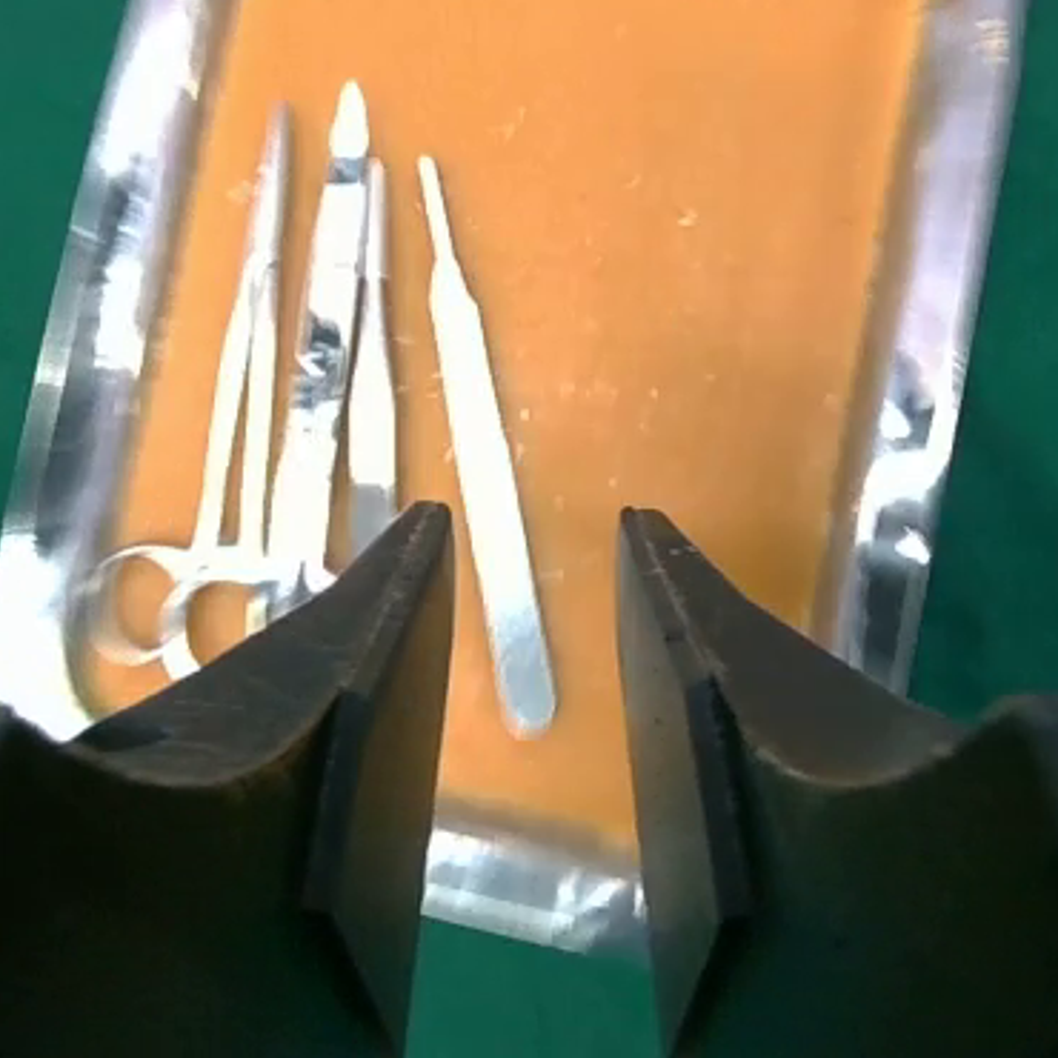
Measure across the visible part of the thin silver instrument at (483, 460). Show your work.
Real size ≈ 12.7 cm
Opposite edges: (426, 157), (535, 733)
Size in pixels = √((535 - 426)² + (733 - 157)²) = 586 px
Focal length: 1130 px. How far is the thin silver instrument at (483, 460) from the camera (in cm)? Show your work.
Depth = focal length × real size / size in pixels = 1130 × 12.7 / 586 = 24.5 cm
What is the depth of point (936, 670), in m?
0.23
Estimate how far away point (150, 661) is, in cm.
24.7
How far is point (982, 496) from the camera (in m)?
0.23
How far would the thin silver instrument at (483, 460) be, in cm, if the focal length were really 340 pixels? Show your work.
Depth = focal length × real size / size in pixels = 340 × 12.7 / 586 = 7.4 cm
